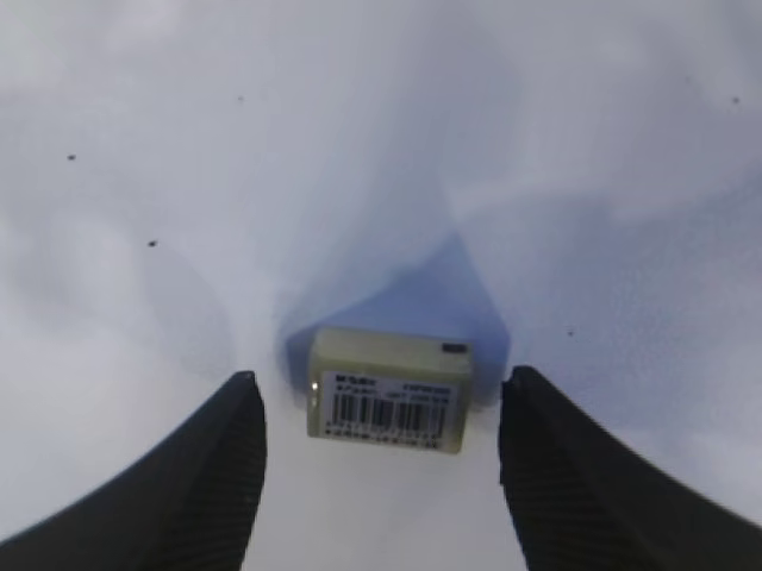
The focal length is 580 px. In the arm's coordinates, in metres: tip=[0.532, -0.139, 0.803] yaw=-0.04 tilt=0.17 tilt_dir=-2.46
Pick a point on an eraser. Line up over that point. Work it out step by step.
Eraser: at (388, 390)
Where the gripper would land: (378, 384)
Error right in the image ~ 0.002 m
Error up in the image ~ 0.002 m
Image right, in the arm's axes = (cos(yaw), sin(yaw)) = (cos(-0.04), sin(-0.04)) = (0.999, -0.040)
Image up, in the arm's axes = (-sin(yaw), cos(yaw)) = (0.040, 0.999)
Move = error right * image right + error up * image up = 0.002 * (0.999, -0.040) + 0.002 * (0.040, 0.999) = (0.002, 0.002) m
New position = tip + move = (0.532, -0.139) + (0.002, 0.002) = (0.534, -0.137) m
Length of the move = sqrt(0.002**2 + 0.002**2) = 0.003 m
Lined up already (within 0.02 m)? 0.003 < 0.02, so yes
